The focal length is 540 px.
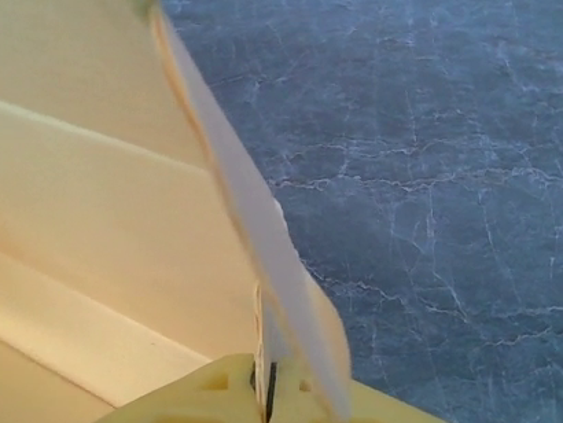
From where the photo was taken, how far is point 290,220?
234 millimetres

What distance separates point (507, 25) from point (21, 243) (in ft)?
0.834

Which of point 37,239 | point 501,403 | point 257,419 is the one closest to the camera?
point 257,419

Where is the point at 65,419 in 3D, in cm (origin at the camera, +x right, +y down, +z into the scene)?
(-7.7, 7.4, 19.2)

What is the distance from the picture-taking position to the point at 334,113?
10.19 inches

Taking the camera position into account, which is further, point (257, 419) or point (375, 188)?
point (375, 188)

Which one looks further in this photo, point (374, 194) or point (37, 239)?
point (374, 194)

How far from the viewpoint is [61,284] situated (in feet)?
0.594

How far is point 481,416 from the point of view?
0.198m

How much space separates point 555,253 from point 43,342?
8.05 inches

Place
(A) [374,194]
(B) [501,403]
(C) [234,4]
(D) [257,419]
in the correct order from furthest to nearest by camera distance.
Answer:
(C) [234,4] → (A) [374,194] → (B) [501,403] → (D) [257,419]

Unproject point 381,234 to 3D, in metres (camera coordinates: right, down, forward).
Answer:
(0.042, 0.009, 0.231)

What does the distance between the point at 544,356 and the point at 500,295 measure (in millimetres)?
26

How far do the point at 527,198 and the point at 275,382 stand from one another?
19.1cm

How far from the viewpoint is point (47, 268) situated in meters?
0.175

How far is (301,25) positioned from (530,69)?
0.119 m

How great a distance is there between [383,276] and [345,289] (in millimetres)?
17

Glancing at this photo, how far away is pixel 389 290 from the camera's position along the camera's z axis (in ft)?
0.721

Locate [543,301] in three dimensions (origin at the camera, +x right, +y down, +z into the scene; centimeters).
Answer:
(10.3, 3.5, 21.5)

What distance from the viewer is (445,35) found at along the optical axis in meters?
0.278

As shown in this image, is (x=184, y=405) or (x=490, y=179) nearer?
(x=184, y=405)

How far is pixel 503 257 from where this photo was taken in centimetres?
22.4

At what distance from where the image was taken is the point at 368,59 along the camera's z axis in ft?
0.895
